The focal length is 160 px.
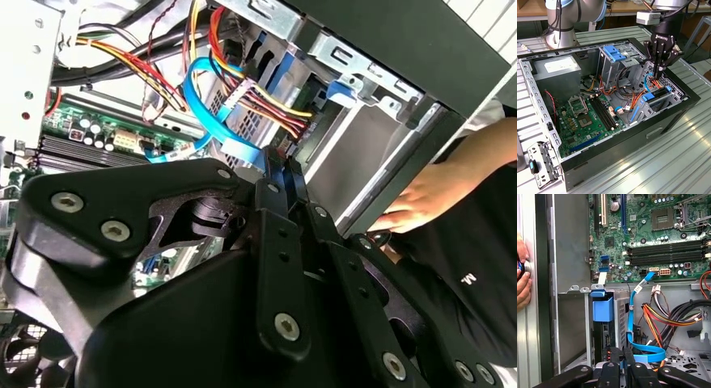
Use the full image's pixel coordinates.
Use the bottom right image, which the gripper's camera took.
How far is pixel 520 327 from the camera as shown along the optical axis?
0.45 m

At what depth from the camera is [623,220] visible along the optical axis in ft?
1.09

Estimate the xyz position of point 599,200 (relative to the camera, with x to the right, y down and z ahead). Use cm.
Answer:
(-3.2, -20.0, 35.3)

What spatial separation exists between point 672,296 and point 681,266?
60mm

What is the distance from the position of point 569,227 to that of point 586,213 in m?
0.09

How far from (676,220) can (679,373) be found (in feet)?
0.95

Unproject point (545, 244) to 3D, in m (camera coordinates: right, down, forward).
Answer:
(-0.092, -0.062, 0.211)

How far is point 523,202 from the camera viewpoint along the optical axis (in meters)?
0.45

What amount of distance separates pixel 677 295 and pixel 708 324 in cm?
8.2

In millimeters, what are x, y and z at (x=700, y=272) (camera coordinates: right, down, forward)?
(159, -34, 296)

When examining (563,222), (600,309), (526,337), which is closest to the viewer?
(600,309)

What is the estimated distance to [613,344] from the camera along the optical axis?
0.692 ft

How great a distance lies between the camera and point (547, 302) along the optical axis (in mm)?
210

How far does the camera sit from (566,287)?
27.9cm

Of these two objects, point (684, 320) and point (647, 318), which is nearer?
point (647, 318)

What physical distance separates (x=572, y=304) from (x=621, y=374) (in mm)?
185

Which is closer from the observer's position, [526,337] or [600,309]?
[600,309]

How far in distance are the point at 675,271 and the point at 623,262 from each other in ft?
0.34

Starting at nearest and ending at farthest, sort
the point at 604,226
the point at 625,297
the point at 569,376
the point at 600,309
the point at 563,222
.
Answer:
1. the point at 569,376
2. the point at 600,309
3. the point at 625,297
4. the point at 563,222
5. the point at 604,226

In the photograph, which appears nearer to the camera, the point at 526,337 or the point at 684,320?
the point at 684,320

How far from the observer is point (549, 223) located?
0.21 meters

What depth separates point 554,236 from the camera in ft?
0.70

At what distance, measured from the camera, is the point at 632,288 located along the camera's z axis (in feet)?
1.13
